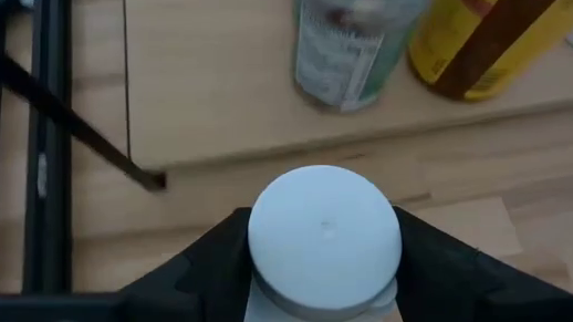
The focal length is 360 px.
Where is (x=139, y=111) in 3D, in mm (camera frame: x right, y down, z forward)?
(-95, -32, 232)

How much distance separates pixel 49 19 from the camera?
0.957ft

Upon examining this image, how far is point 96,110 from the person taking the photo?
0.28m

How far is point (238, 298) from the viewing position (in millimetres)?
84

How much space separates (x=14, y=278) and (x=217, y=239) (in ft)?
0.77

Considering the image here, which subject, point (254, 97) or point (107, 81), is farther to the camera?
point (107, 81)

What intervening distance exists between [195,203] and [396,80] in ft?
0.54

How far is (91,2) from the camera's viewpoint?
31.7cm

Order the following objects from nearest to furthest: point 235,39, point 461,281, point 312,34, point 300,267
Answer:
point 461,281 < point 300,267 < point 312,34 < point 235,39

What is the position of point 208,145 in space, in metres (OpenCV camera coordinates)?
(-0.049, -0.010, 0.225)

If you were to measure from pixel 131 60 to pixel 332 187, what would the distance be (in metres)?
0.20

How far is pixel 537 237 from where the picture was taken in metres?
0.25

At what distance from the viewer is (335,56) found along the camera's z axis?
176mm

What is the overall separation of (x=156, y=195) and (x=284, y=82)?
0.403 feet

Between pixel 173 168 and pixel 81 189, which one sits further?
pixel 81 189

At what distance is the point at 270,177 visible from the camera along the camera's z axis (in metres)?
0.27

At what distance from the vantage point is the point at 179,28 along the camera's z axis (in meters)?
0.25

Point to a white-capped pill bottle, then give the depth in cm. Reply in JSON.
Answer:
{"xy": [325, 237], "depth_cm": 9.1}
